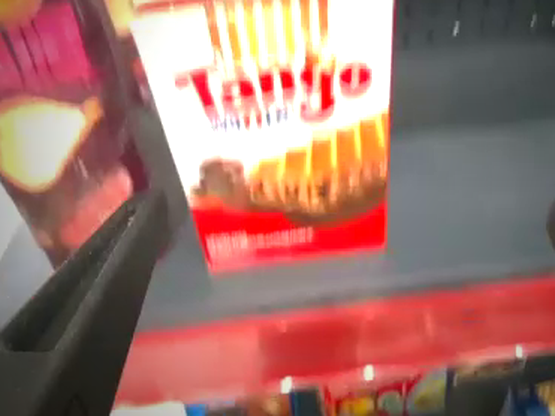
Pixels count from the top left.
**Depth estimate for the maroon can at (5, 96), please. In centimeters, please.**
20.0 cm.

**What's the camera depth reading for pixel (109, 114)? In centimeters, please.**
21.8 cm.

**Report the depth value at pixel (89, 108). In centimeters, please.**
21.1 cm.

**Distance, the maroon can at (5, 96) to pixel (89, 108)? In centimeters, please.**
3.0 cm.

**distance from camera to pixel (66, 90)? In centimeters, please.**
20.4 cm.

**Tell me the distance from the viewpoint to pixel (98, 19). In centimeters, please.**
19.7 cm.

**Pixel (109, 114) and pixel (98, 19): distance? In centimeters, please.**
3.9 cm.

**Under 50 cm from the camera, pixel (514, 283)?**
Yes.

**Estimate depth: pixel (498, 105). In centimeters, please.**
36.9 cm.

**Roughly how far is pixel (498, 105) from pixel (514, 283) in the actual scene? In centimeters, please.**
18.6 cm.

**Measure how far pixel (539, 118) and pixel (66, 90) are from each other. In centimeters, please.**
31.0 cm.

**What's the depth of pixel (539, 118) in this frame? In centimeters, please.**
34.6 cm.

